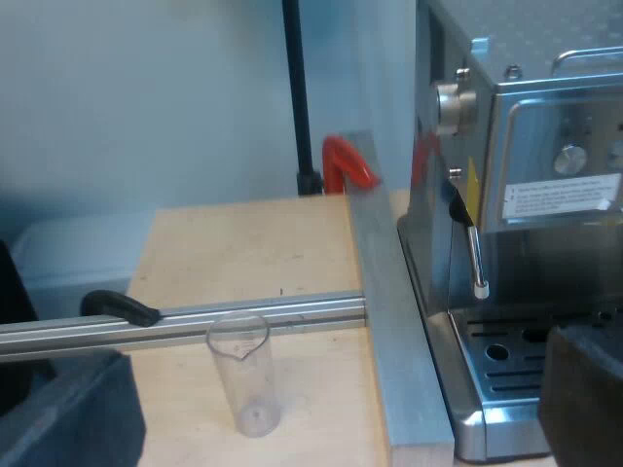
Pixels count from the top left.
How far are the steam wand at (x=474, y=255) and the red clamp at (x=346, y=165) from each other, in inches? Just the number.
13.6

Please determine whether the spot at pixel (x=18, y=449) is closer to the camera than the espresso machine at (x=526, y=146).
yes

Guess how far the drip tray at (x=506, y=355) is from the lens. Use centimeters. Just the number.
51.6

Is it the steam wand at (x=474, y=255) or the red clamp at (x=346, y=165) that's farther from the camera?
red clamp

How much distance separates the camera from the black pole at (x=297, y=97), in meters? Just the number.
0.996

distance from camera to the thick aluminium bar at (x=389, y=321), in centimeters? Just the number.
56.7

